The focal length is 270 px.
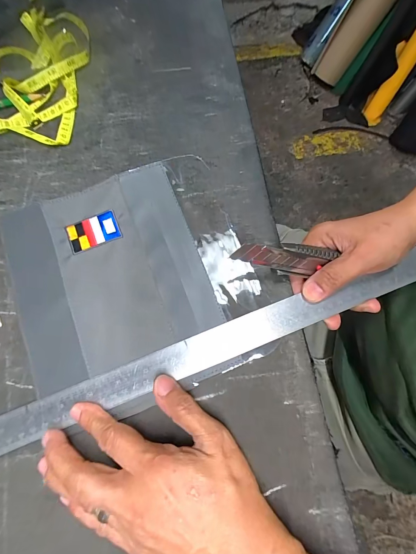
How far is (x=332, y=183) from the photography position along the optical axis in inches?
50.10

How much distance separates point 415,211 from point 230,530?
290mm

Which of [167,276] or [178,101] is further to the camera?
[178,101]

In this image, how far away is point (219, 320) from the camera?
24.9 cm

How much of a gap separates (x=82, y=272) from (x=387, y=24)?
1675 mm

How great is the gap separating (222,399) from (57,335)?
0.158m

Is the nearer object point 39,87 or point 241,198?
point 241,198

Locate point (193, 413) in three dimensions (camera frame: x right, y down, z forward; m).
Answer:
(-0.011, 0.104, 0.208)

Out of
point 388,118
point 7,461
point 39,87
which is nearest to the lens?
point 7,461

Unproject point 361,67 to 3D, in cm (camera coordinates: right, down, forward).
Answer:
(73.5, -100.8, 127.5)

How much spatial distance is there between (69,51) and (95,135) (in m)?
0.142

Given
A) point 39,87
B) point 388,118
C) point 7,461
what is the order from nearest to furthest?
1. point 7,461
2. point 39,87
3. point 388,118

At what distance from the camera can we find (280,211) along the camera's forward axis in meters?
1.246

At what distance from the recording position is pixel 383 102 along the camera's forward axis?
1312 millimetres

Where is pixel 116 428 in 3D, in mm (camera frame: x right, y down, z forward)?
(-70, 115, 209)

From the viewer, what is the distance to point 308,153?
4.386 ft

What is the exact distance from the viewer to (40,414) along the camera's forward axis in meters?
0.235

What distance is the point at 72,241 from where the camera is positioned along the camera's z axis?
27.2 cm

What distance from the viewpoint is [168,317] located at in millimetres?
252

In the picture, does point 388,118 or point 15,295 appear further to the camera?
point 388,118

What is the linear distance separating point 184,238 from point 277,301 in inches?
4.33

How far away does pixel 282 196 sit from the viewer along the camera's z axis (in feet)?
4.183

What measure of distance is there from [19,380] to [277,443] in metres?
0.230
